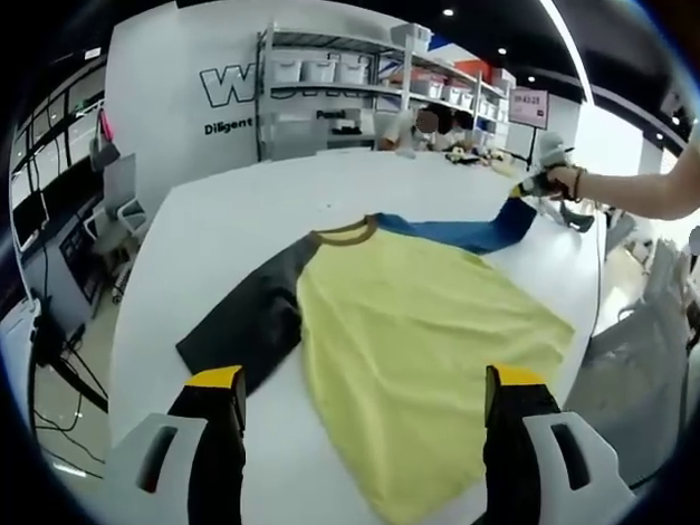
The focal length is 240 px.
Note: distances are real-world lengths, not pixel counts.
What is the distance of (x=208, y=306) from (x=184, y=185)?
772mm

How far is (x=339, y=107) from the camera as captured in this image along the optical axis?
2.48 m

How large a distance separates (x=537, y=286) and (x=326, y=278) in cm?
37.7

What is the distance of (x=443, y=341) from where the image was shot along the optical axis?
25.3cm

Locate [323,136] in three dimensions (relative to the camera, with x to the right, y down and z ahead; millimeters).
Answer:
(-242, -1099, 1864)

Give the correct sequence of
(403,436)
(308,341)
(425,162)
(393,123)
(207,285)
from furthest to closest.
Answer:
(393,123) → (425,162) → (207,285) → (308,341) → (403,436)

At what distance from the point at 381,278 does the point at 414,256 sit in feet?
0.28

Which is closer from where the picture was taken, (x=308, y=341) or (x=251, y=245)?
(x=308, y=341)

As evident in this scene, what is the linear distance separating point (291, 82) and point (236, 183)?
152.1 centimetres

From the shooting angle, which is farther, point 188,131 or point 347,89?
point 347,89

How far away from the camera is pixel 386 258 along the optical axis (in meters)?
0.38

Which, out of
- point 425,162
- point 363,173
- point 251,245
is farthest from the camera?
point 425,162

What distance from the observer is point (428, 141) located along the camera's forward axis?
1.73 metres

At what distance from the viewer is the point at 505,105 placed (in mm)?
3093

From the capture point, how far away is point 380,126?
229.8 centimetres

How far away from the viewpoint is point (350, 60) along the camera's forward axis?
2.11 m

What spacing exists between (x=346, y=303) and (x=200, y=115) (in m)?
2.59

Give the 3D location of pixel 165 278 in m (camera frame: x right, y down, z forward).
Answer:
(-0.326, 0.027, 0.325)

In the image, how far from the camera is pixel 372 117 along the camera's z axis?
2.28 meters

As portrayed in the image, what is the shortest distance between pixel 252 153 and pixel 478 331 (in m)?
2.67

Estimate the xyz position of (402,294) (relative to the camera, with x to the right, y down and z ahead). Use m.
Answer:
(0.071, 0.043, 0.315)

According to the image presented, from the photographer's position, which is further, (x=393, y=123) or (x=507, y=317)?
(x=393, y=123)

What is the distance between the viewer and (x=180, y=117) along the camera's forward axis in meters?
1.58
